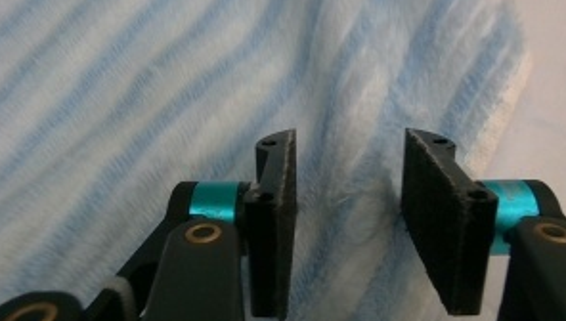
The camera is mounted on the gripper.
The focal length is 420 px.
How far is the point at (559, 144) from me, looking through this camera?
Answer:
118 millimetres
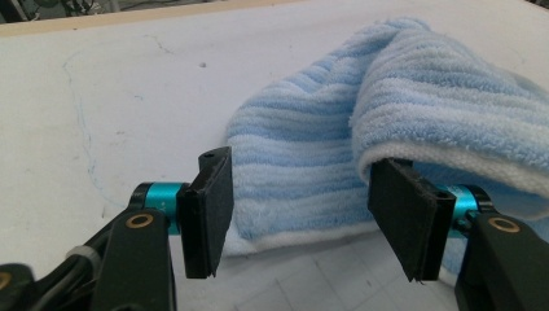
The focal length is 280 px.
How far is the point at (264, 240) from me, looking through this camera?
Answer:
128 millimetres
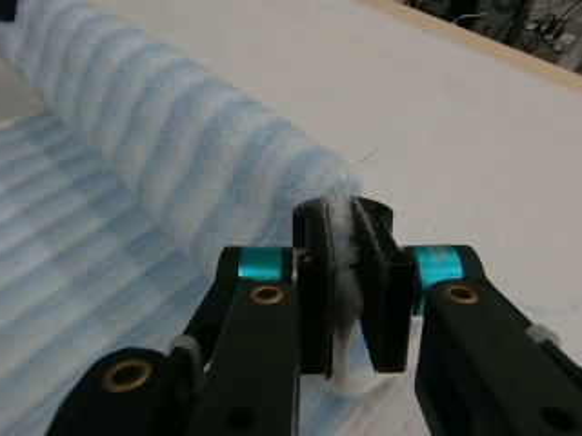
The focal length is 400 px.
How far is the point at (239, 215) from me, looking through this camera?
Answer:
126 millimetres
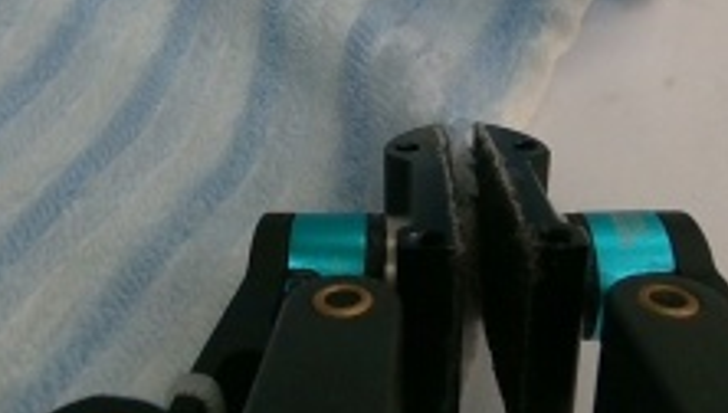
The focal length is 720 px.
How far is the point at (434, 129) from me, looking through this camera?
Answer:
100 millimetres
